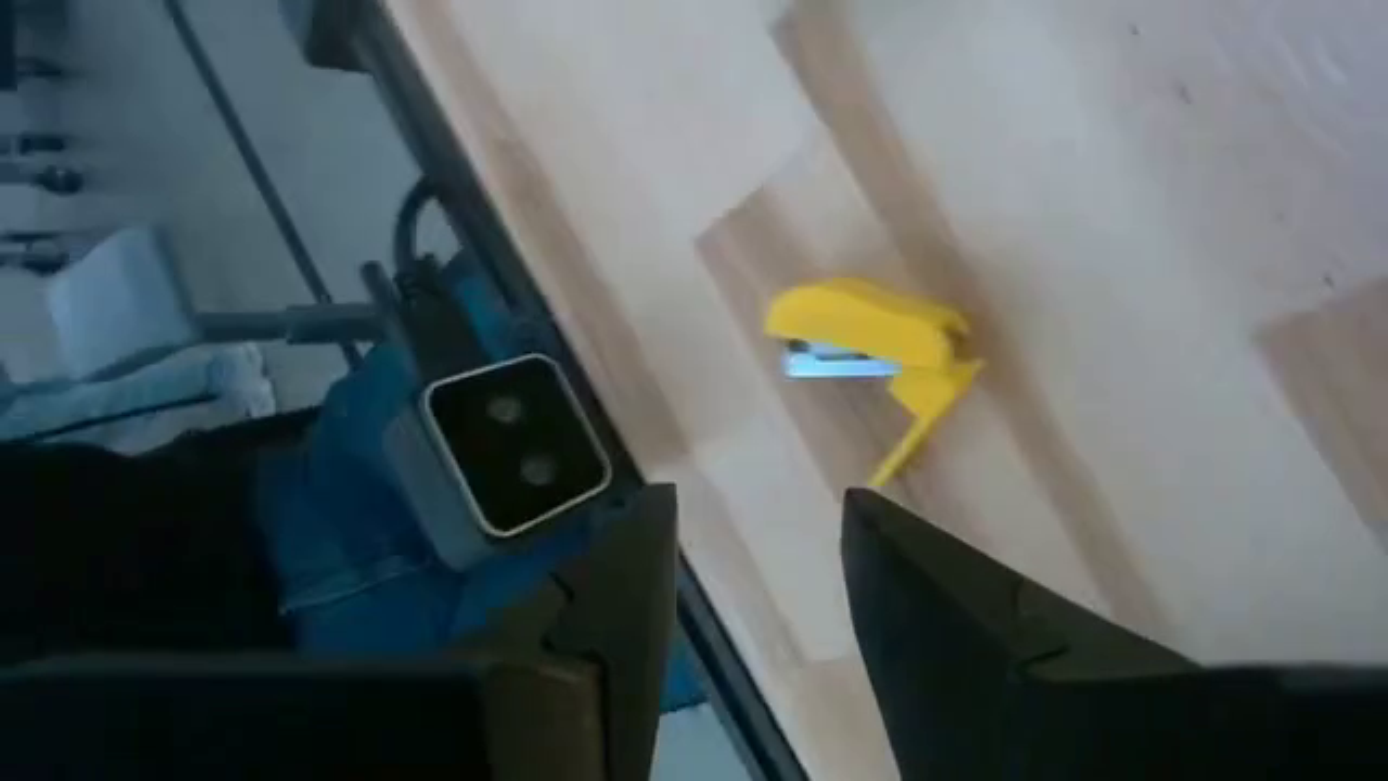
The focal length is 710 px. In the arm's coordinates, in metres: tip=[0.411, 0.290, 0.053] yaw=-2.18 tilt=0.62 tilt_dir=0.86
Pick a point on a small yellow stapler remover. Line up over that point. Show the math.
Small yellow stapler remover: at (859, 333)
Spot straight below the gripper: (905, 409)
Gap right in the picture ≈ -0.005 m
Gap up in the picture ≈ 0.020 m
Picture right, in the arm's axes = (cos(yaw), sin(yaw)) = (cos(-2.18), sin(-2.18)) = (-0.572, -0.820)
Picture up, in the arm's axes = (-sin(yaw), cos(yaw)) = (0.820, -0.572)
Move = gap right · picture right + gap up · picture up = -0.005 · (-0.572, -0.820) + 0.020 · (0.820, -0.572) = (0.019, -0.007) m
New position = tip + move = (0.411, 0.290) + (0.019, -0.007) = (0.430, 0.283) m
Distance to move = √(0.019² + (-0.007)²) = 0.02025 m
Lined up before the move (within 0.02 m)? 0.02025 ≥ 0.02, so no
